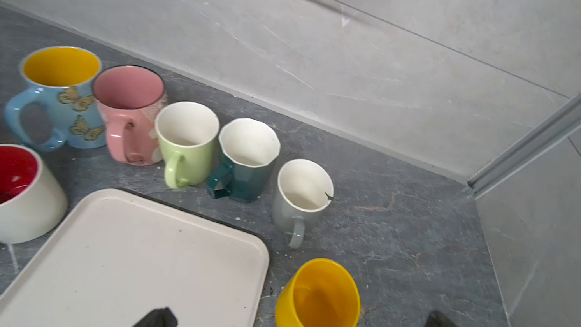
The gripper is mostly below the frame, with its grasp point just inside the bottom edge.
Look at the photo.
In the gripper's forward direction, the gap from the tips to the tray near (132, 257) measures 198 mm.
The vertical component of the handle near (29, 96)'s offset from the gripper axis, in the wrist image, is 22 mm up.
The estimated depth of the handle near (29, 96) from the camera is 323 mm.
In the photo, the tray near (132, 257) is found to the left of the gripper.
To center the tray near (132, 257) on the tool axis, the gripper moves 222 mm left and 159 mm down.
